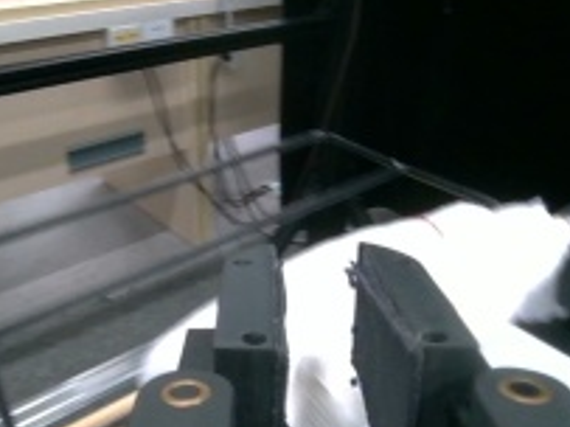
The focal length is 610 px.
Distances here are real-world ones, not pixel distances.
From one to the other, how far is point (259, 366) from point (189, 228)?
1783mm

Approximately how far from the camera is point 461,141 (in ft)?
4.833

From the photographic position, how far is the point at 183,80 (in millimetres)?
1564

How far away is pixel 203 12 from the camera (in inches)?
59.16

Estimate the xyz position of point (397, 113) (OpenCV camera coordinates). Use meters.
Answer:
(0.279, -0.247, 1.567)

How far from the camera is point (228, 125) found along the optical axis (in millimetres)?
1708

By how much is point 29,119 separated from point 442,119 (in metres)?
0.956

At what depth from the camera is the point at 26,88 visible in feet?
3.181

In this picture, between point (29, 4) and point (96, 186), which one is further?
point (96, 186)

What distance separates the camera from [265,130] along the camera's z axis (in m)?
1.804

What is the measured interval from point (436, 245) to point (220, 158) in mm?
1567

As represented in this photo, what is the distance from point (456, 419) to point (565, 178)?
4.400 feet

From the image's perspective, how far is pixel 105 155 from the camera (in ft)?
4.945

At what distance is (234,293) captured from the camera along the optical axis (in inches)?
3.39

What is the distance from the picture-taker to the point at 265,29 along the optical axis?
125.1 cm

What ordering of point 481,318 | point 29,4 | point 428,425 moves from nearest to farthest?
point 428,425 < point 481,318 < point 29,4

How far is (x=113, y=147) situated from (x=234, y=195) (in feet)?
1.642

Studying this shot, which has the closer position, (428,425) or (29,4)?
(428,425)

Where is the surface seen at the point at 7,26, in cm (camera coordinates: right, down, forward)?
(-54.6, -36.5, 119.4)

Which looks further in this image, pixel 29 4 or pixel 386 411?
pixel 29 4

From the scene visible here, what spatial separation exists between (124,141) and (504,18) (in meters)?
0.907

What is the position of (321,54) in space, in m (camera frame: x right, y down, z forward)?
(0.080, -0.357, 1.421)

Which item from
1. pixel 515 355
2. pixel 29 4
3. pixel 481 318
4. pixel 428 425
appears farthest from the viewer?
pixel 29 4
